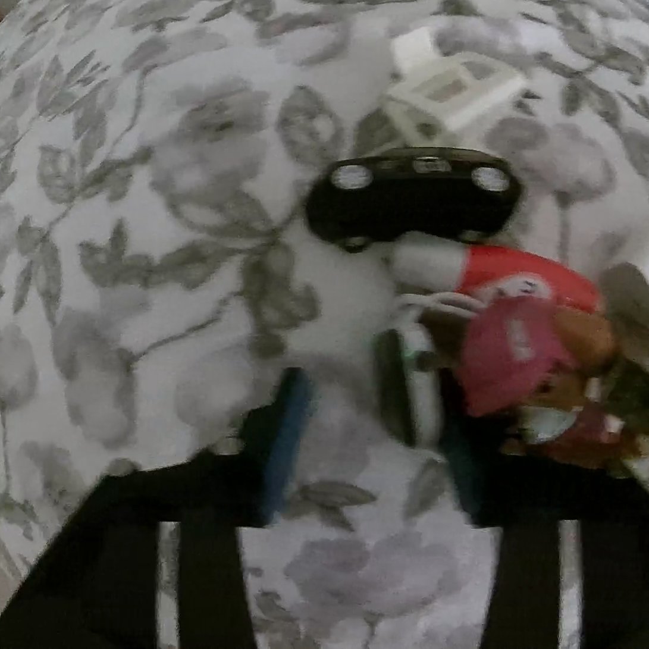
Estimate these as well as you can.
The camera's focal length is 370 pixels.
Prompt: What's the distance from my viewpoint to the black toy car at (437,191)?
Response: 108 mm

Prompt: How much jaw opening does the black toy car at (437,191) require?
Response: 27 mm

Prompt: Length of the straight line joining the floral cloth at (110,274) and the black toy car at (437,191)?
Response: 134 mm

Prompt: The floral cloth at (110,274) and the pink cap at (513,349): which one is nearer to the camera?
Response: the pink cap

